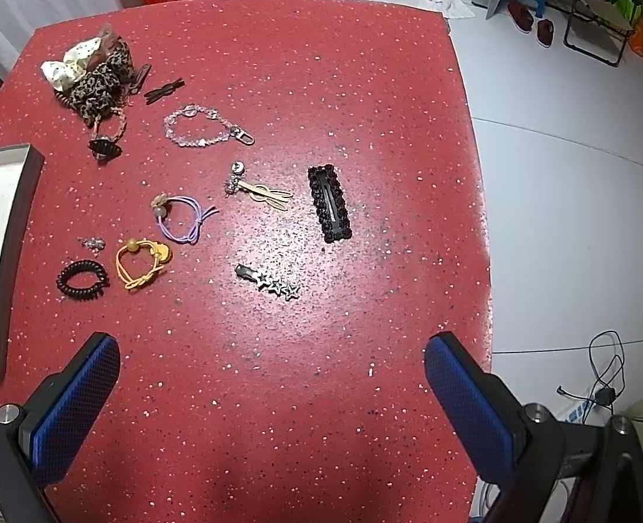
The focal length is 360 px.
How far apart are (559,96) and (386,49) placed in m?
1.252

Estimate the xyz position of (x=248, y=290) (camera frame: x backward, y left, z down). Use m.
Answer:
(-0.324, 0.067, 0.027)

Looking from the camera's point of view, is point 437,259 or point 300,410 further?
point 437,259

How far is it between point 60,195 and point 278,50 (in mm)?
332

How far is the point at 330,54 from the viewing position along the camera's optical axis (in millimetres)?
407

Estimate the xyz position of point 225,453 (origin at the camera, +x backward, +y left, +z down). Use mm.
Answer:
(-283, 80, 176)

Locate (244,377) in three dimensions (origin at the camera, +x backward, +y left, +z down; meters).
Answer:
(-0.303, 0.066, 0.104)

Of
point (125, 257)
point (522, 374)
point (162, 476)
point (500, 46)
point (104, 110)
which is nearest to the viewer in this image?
point (162, 476)

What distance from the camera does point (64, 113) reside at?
1.207ft

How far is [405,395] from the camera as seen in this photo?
1.005ft

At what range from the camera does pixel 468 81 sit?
3.705ft

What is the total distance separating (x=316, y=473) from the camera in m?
0.283

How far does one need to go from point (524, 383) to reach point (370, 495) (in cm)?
80.5

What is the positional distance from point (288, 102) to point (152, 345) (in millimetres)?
299

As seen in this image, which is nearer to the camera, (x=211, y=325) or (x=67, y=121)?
(x=211, y=325)

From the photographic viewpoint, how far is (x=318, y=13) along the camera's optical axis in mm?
432

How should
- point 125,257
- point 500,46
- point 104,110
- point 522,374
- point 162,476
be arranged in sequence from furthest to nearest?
point 500,46 → point 522,374 → point 104,110 → point 125,257 → point 162,476

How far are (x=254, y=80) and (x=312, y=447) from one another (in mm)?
402

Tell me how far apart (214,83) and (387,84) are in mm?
214

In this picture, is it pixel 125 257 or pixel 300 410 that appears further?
pixel 125 257

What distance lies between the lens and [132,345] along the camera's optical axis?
30.2cm

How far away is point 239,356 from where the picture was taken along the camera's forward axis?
1.009 ft

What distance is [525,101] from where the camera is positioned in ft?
3.692
